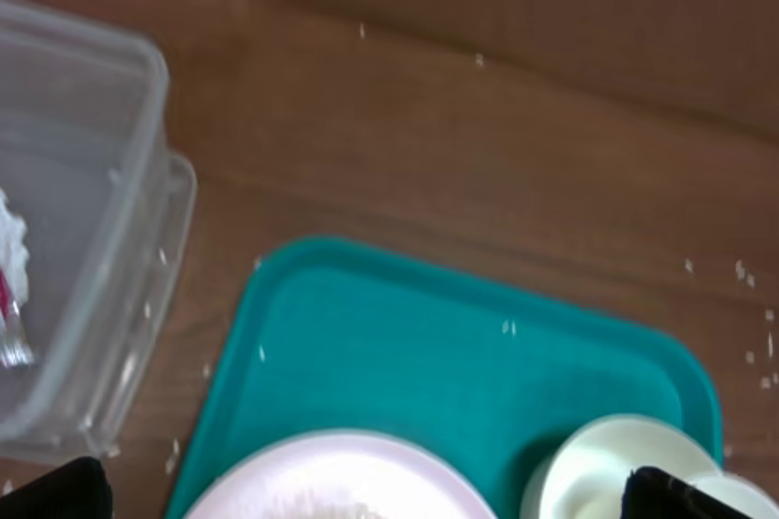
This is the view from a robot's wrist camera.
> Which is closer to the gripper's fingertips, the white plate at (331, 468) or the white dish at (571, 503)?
the white plate
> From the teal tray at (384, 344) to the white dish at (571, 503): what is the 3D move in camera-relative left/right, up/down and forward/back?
right 10.5 centimeters, down 8.7 centimeters, back 2.5 centimeters
